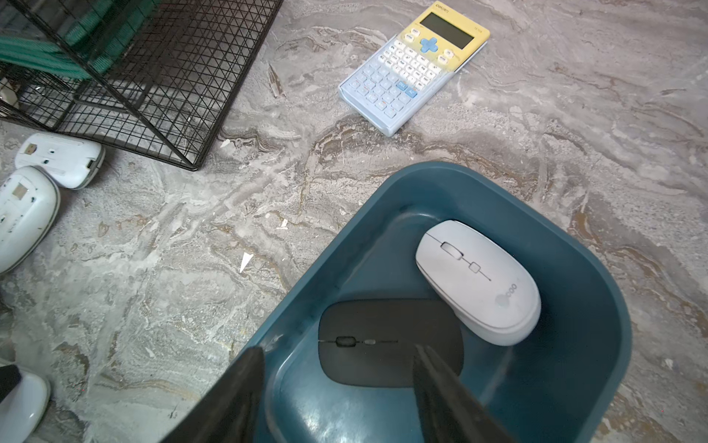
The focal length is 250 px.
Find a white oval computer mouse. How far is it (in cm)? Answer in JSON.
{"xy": [488, 288], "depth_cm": 18.5}
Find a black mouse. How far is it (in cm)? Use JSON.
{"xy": [372, 333], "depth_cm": 18.9}
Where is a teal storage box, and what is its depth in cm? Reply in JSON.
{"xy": [544, 383], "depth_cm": 16.3}
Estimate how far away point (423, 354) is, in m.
0.094
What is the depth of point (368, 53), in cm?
29.8
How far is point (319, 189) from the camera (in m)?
0.255
